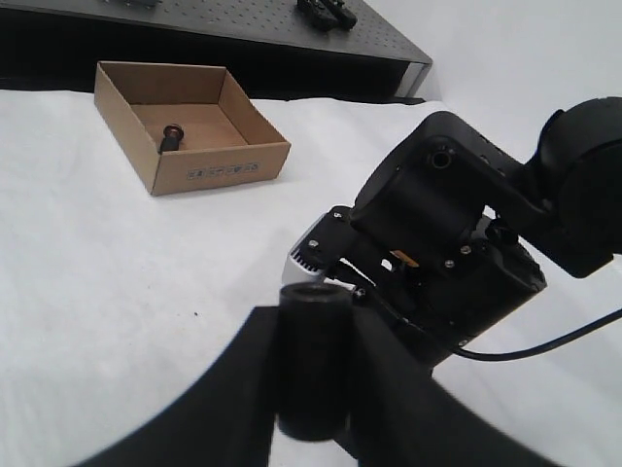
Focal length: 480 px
Please tell me the depth of the black sleeve near (x=313, y=390) as seen from the camera.
A) 106 mm
B) 444 mm
C) 911 mm
D) 217 mm
A
I'm wondering how far the black sleeve near (x=313, y=390) is from the point at (x=138, y=269).
A) 941 mm
B) 1653 mm
C) 536 mm
D) 305 mm
D
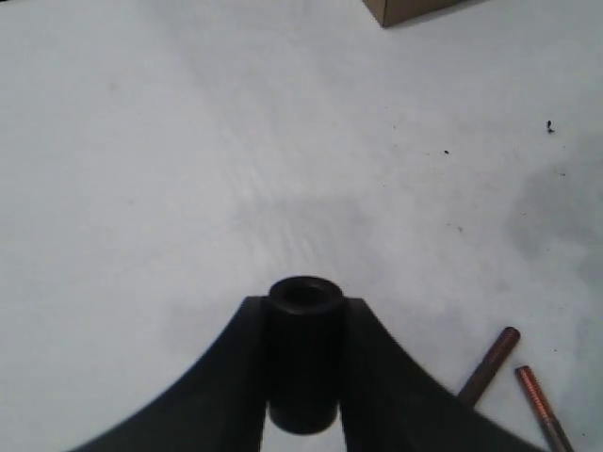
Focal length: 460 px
Please tell me the depth of the point at (x=513, y=324) as seen from the camera.
A) 277 mm
B) 181 mm
A
I'm wondering how far the point at (x=270, y=19) is from the point at (x=400, y=148).
A) 283 mm
B) 171 mm
B
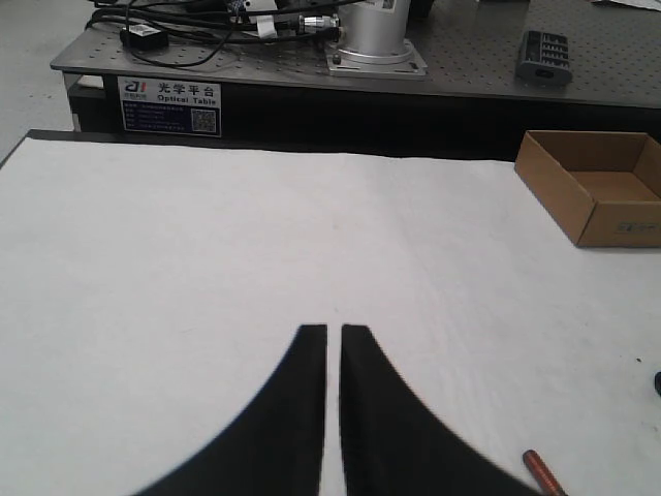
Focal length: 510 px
Please tell me the depth of the point at (x=573, y=375) as seen from the camera.
A) 188 mm
B) 675 mm
C) 356 mm
C
I'm wondering how far the point at (x=442, y=254) is from the box near (x=621, y=221).
A) 95 mm
B) 168 mm
B
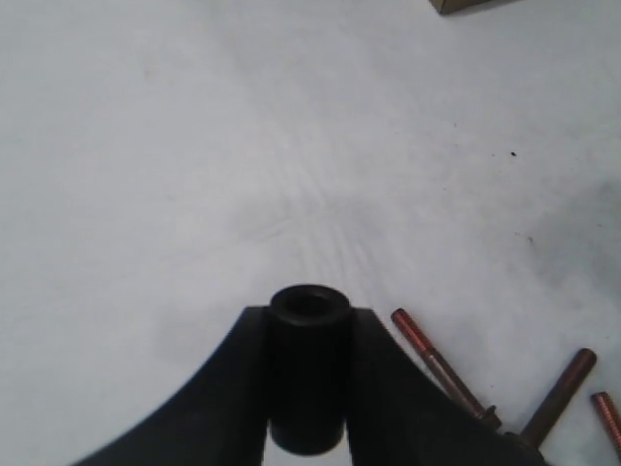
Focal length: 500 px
Please tell me the depth of the white cloth near (x=184, y=139) as seen from the camera.
A) 199 mm
B) 340 mm
B
I'm wondering how far the white cloth near (x=184, y=139) is from the short black cylindrical sleeve near (x=307, y=389).
A) 156 mm
B) 266 mm
B
